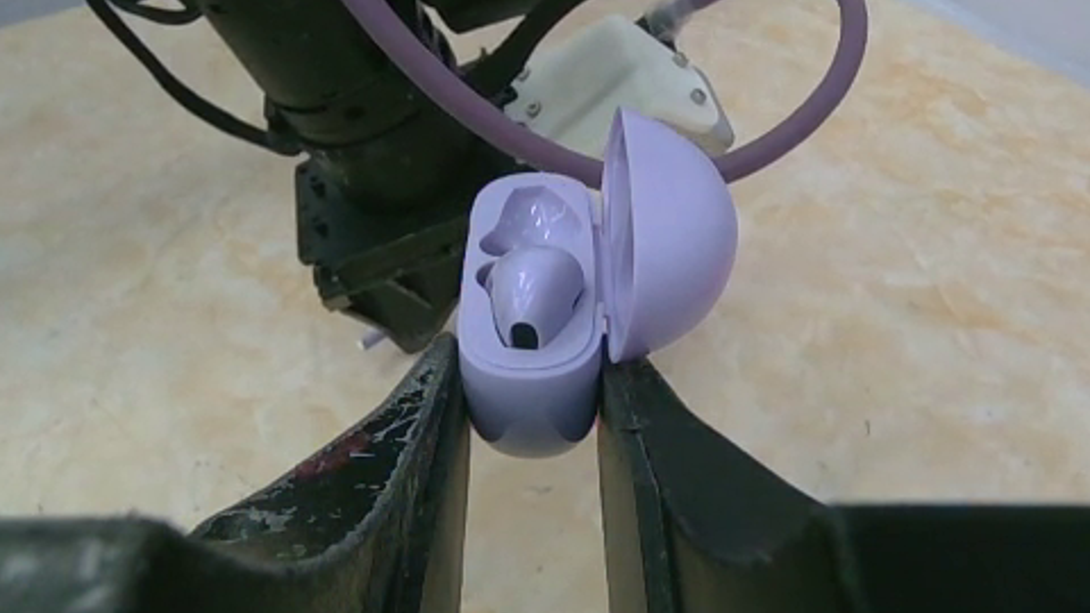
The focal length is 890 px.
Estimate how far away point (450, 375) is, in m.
0.123
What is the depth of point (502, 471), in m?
0.361
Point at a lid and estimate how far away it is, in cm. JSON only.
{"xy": [671, 225], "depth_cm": 11.6}
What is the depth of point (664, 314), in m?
0.116
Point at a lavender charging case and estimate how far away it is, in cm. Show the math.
Pixel: (564, 280)
Edge pixels: (464, 383), (698, 149)
Apparent span = sqrt((698 - 464)^2 + (383 - 149)^2) = 331 px
True span: about 4.6 cm
Depth = focal length * true span / apparent span = 890 * 4.6 / 331 = 12.4 cm
